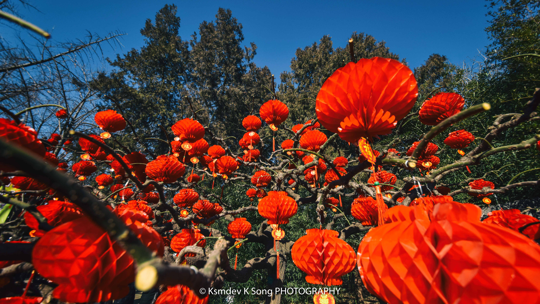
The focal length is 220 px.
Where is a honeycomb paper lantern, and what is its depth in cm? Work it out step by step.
Pixel: (323, 256)
Edge pixels: (294, 243), (352, 270)
Span in the image = √((352 - 294)² + (270 - 243)²) = 64 px
Real span ≈ 27.4 cm
Distance from the camera = focal length × real span / span in the image = 220 × 27.4 / 64 = 94.2 cm
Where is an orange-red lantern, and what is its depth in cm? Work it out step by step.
Pixel: (366, 98)
Edge pixels: (318, 118), (413, 78)
Span in the image = √((413 - 318)² + (118 - 78)²) = 103 px
Real span ≈ 26.4 cm
Distance from the camera = focal length × real span / span in the image = 220 × 26.4 / 103 = 56.4 cm
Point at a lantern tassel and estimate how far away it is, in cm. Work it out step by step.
Pixel: (379, 205)
Edge pixels: (378, 185), (381, 224)
Span in the image = √((381 - 378)² + (224 - 185)²) = 39 px
Real span ≈ 10.5 cm
Distance from the camera = focal length × real span / span in the image = 220 × 10.5 / 39 = 59.2 cm
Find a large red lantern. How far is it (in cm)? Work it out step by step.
Pixel: (90, 259)
Edge pixels: (37, 271), (162, 242)
Span in the image = √((162 - 37)² + (271 - 242)²) = 128 px
Real span ≈ 23.5 cm
Distance from the camera = focal length × real span / span in the image = 220 × 23.5 / 128 = 40.4 cm
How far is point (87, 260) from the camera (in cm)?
39.1
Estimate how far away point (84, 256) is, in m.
0.39
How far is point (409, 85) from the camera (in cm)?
54.8
